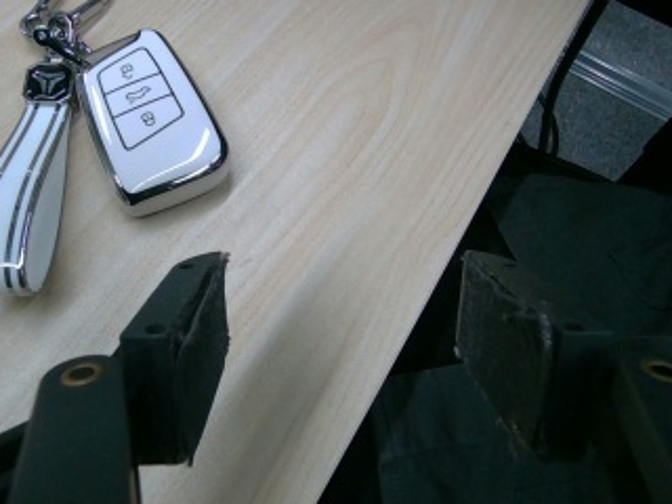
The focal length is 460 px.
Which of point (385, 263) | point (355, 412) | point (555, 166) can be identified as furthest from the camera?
point (555, 166)

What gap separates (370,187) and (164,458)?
0.123 metres

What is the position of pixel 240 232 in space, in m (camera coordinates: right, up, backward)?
(-0.033, 0.007, -0.155)

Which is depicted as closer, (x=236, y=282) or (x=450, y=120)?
(x=236, y=282)

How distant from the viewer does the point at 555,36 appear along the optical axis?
0.223m

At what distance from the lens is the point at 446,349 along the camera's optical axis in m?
0.236

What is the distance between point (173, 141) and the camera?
0.145 meters

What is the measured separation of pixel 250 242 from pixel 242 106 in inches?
2.29

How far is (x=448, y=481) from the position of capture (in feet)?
0.688

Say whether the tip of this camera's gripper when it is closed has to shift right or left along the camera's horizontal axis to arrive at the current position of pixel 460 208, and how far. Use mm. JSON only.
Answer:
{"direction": "right", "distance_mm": 44}

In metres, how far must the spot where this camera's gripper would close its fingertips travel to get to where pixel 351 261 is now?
0.045

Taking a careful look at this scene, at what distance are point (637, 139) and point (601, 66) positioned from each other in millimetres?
216

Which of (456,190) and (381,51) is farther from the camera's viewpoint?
(381,51)

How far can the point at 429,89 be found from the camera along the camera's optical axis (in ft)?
0.644

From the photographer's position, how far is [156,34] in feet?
0.533

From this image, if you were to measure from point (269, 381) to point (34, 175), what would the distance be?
0.096m

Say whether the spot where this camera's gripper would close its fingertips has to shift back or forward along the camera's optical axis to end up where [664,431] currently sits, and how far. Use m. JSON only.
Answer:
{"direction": "back", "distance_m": 0.059}

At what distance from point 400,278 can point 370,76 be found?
0.090 m

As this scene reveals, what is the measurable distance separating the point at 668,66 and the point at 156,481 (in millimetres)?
1482

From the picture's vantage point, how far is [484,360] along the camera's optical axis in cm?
9.2

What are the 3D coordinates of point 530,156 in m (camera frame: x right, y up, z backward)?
(0.160, 0.079, -0.387)

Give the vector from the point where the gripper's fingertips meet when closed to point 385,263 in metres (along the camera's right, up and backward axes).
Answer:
(0.014, 0.004, -0.047)

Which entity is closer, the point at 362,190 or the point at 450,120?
the point at 362,190

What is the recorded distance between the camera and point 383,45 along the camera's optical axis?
7.94 inches

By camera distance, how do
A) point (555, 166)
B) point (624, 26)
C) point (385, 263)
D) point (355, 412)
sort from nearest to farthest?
point (355, 412)
point (385, 263)
point (555, 166)
point (624, 26)

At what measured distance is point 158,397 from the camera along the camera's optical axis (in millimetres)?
69

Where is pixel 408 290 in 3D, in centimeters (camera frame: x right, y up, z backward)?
(2.4, -1.3, -15.8)
